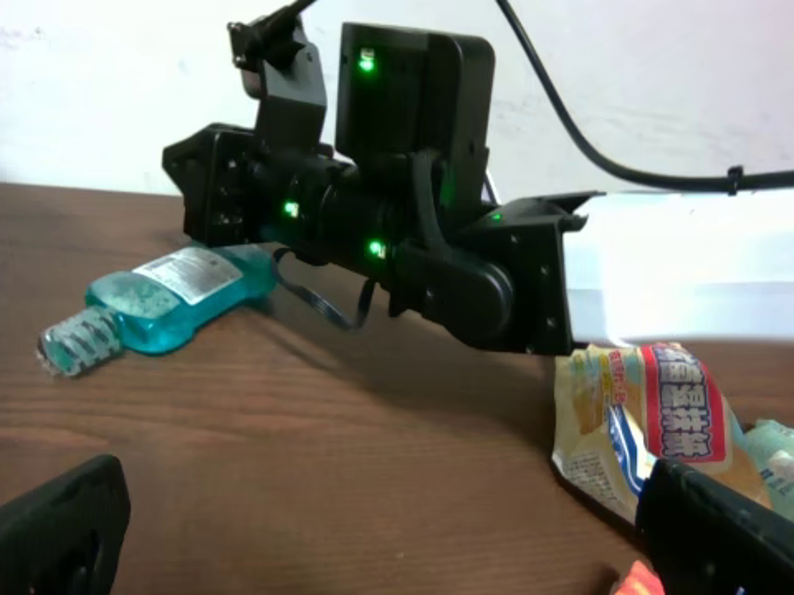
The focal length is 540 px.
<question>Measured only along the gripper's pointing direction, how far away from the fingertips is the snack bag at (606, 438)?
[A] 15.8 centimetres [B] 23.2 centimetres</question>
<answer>[A] 15.8 centimetres</answer>
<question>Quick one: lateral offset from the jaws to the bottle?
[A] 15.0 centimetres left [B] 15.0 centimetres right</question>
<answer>[A] 15.0 centimetres left</answer>
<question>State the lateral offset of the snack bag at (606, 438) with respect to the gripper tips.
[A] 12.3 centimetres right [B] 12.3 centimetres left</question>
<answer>[A] 12.3 centimetres right</answer>
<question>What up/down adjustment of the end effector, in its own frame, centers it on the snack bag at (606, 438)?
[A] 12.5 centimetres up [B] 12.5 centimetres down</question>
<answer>[B] 12.5 centimetres down</answer>
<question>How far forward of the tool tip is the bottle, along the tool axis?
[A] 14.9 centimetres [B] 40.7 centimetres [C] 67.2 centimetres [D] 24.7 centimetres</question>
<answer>[D] 24.7 centimetres</answer>
